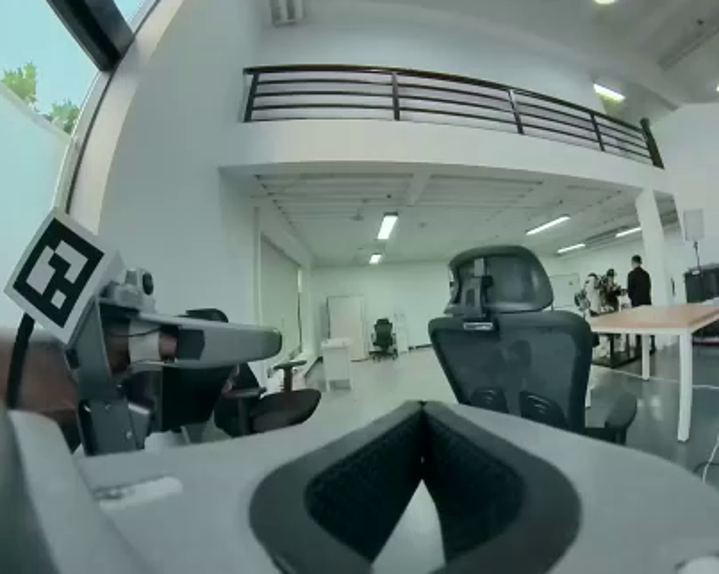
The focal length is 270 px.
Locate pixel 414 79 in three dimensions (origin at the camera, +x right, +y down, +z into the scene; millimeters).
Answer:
(490, -2223, 2361)

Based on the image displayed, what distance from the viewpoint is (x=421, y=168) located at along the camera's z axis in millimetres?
2173

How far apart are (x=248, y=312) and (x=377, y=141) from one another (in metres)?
2.10

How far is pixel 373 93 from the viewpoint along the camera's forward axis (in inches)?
91.20

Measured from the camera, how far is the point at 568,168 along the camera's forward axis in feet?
6.90

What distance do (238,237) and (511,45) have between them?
4369mm

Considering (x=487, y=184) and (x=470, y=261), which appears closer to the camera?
(x=470, y=261)

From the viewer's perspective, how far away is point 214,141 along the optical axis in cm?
197.0

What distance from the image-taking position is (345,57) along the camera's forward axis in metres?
2.47

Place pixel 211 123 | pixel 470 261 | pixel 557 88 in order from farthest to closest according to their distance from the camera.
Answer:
pixel 557 88
pixel 211 123
pixel 470 261

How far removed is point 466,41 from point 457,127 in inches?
75.05

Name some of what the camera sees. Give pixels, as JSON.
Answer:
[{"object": "desk", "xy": [678, 319]}, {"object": "chair", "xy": [518, 353]}]

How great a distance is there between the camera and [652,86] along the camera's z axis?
7.574ft

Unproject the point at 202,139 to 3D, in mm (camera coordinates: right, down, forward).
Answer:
(-1211, -1038, 1777)

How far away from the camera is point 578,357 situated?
453 mm

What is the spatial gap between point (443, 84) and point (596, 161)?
2033mm

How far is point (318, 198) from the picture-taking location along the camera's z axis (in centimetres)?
319.7
